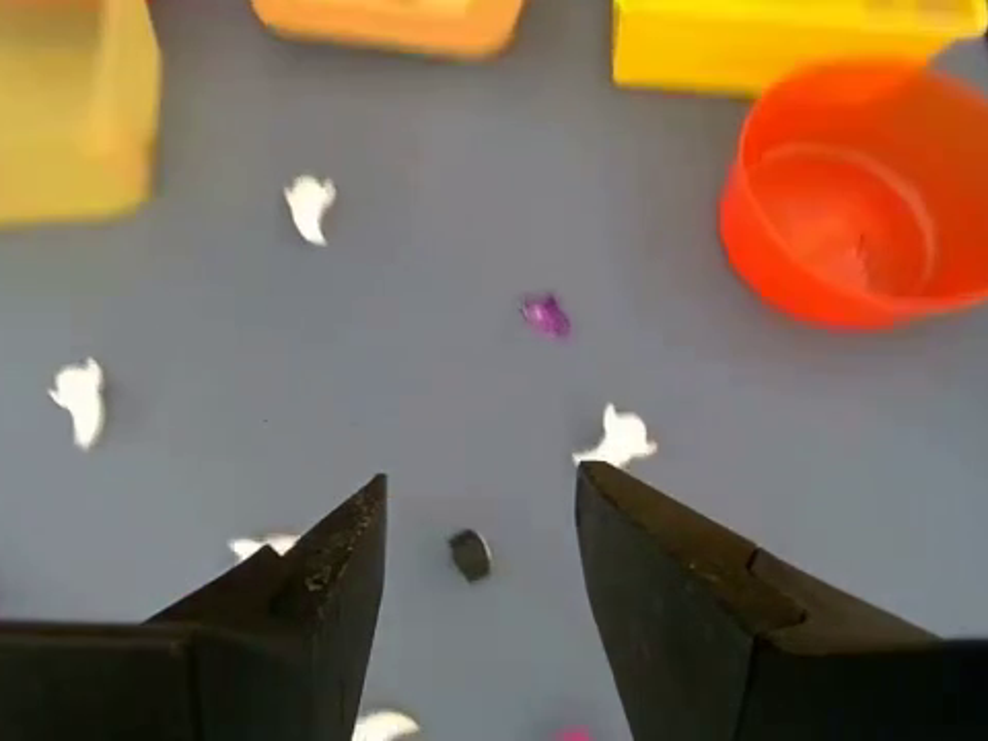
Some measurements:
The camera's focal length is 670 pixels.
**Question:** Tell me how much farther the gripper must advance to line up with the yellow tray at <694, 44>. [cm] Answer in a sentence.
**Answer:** The axial distance from the jaws to the yellow tray at <694, 44> is 23.4 centimeters.

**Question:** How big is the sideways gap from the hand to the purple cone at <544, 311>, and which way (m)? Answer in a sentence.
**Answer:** In the left-right direction, the purple cone at <544, 311> is displaced from the claw by 0.050 meters to the right.

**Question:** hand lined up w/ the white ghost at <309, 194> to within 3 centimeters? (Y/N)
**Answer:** N

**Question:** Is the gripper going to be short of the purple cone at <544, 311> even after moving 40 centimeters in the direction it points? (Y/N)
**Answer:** N

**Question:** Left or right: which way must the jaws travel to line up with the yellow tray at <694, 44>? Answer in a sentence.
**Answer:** Relative to the end effector, the yellow tray at <694, 44> falls on the right.

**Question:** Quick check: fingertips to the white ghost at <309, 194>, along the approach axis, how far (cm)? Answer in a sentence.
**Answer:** Projected onto the approach axis, the distance from the fingertips to the white ghost at <309, 194> comes to 21.8 centimeters.

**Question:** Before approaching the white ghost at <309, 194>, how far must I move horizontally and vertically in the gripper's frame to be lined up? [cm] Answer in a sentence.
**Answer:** To line the gripper up with the white ghost at <309, 194> in its own frame, it should move 5.5 centimeters to the left and 3.0 centimeters up.

